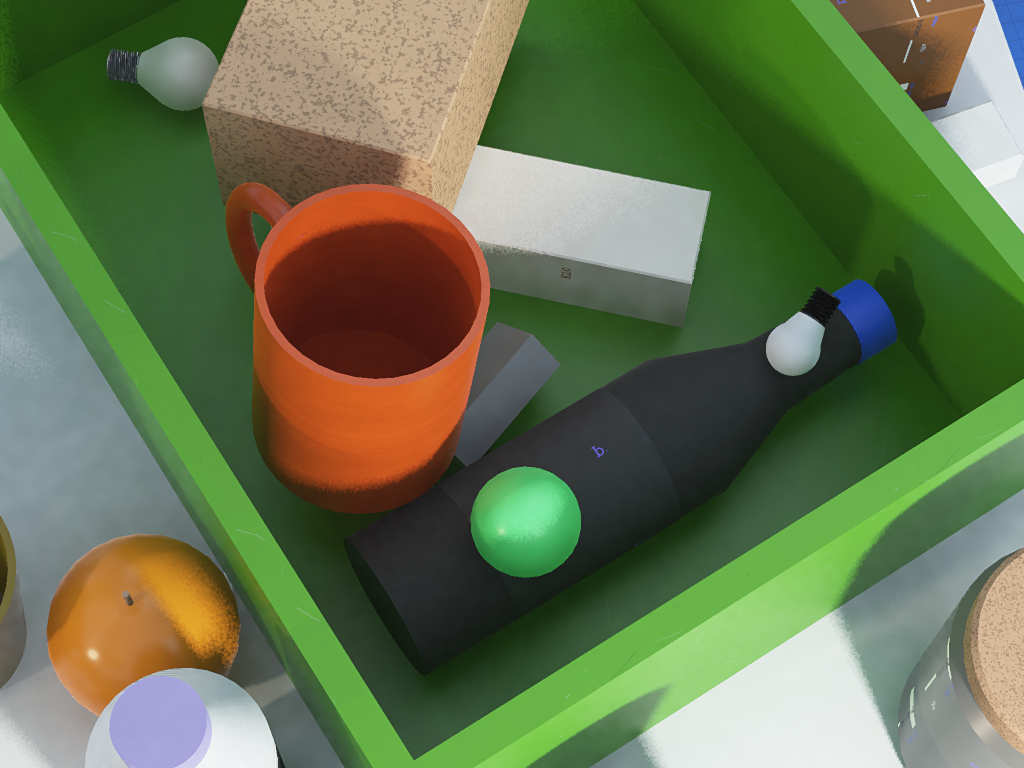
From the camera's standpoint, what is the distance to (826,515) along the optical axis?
2.288 ft

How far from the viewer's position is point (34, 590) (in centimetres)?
80.9

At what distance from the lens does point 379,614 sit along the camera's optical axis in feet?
2.617

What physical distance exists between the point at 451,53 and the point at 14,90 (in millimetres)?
232

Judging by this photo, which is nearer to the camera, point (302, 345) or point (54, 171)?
point (302, 345)

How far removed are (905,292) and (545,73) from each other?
0.631 feet

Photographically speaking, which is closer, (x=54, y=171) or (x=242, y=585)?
(x=242, y=585)

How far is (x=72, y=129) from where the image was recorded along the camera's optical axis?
2.918 ft

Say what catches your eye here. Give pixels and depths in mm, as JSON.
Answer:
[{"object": "mug", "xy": [360, 318], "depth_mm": 794}, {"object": "bottle", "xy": [613, 474], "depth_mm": 765}]

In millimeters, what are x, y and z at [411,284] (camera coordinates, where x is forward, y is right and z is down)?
(764, -38, -37)

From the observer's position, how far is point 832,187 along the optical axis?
2.740 feet

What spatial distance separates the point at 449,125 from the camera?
2.516ft

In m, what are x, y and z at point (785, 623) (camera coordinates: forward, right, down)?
(0.771, 0.103, 0.090)

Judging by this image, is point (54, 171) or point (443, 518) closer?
point (443, 518)

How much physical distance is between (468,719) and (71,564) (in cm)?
17.1

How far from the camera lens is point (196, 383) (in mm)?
842

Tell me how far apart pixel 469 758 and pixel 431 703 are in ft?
0.419

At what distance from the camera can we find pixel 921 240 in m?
0.788
